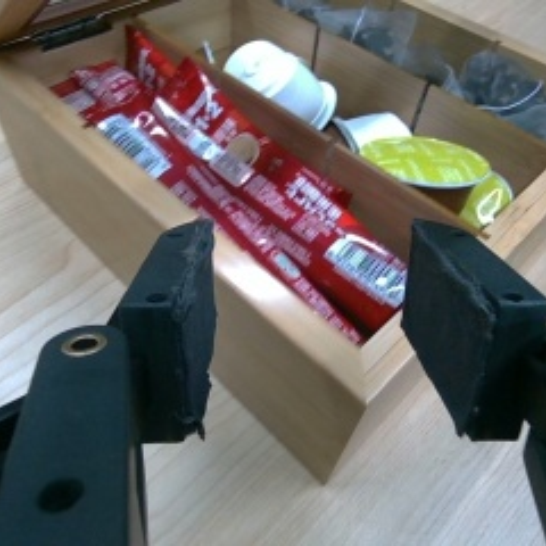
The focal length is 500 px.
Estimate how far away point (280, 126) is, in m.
0.212
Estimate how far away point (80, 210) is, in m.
0.224
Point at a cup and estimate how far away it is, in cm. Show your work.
Position in the image: (262, 64)
Endpoints: (237, 49), (333, 110)
Apparent size = √((333 - 237)² + (110 - 49)²) = 114 px
Actual size ≈ 5.6 cm
Distance = focal length · actual size / apparent size = 500 · 5.6 / 114 = 24.6 cm
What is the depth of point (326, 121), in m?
0.236
